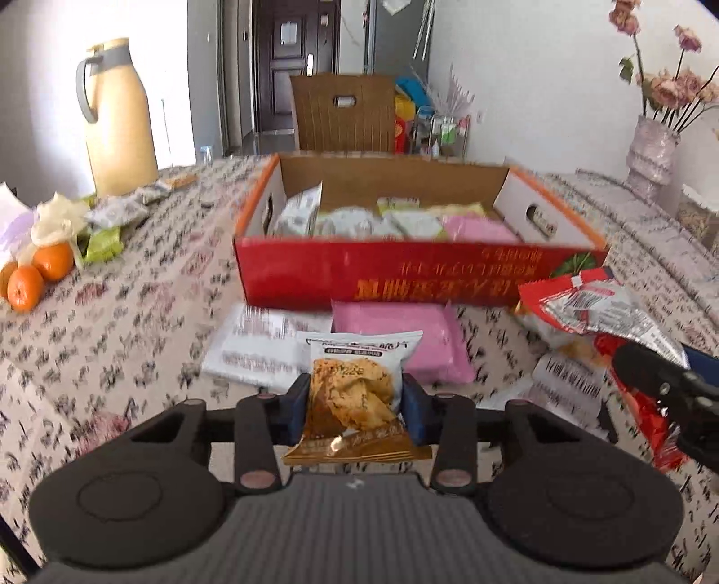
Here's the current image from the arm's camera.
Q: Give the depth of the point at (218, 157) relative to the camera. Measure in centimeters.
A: 291.9 cm or so.
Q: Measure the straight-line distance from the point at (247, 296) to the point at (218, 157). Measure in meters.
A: 3.283 m or so.
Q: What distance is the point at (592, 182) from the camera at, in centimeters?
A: Close to 64.3 cm.
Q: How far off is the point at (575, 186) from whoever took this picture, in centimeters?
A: About 60.5 cm from the camera.
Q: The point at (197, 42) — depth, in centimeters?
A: Roughly 190.9 cm.
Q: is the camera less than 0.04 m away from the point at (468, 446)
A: No
